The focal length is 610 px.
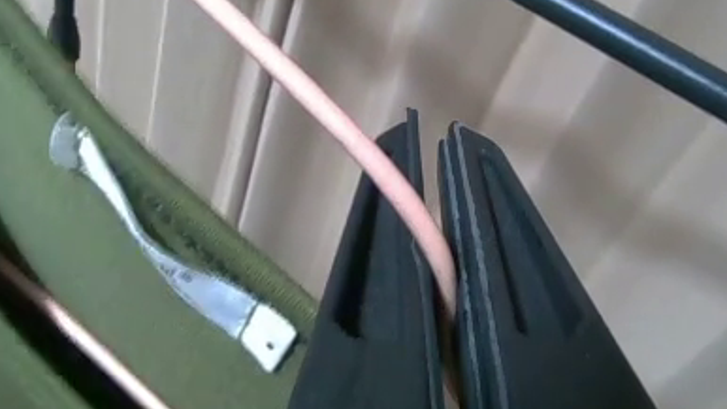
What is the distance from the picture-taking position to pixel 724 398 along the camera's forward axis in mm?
605

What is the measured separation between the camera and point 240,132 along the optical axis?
30.04 inches

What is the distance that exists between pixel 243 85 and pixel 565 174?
1.239ft

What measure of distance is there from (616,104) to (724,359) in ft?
0.919

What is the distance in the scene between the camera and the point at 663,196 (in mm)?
529

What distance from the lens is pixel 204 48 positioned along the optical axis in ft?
2.382

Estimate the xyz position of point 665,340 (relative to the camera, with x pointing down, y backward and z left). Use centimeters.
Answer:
(13.6, -60.4, -30.3)

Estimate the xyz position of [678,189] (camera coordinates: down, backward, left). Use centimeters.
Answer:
(-1.3, -52.0, -27.6)

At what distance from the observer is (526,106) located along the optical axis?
0.553m

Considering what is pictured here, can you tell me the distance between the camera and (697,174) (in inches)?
19.95

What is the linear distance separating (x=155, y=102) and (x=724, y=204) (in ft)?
2.219

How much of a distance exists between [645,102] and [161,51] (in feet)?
1.829

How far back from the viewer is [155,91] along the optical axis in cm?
80.7

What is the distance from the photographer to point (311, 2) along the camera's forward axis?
23.85 inches

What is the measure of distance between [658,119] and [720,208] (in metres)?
0.096

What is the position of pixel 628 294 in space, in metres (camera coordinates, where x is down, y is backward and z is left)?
(0.090, -0.602, -0.264)

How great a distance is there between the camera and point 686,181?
0.514 meters
